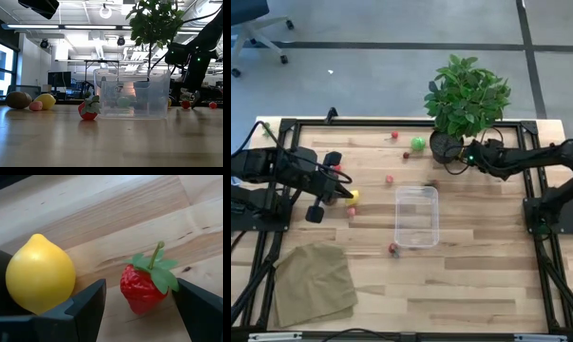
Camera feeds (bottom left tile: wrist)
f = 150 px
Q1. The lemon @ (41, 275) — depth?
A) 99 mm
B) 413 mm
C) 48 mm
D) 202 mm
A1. A)

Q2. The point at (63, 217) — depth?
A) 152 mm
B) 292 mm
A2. A)

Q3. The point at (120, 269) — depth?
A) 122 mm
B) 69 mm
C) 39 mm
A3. A)

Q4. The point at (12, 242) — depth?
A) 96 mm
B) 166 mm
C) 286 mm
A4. B)

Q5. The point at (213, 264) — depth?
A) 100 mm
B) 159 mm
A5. A)

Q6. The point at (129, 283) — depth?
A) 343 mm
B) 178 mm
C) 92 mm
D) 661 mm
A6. C)

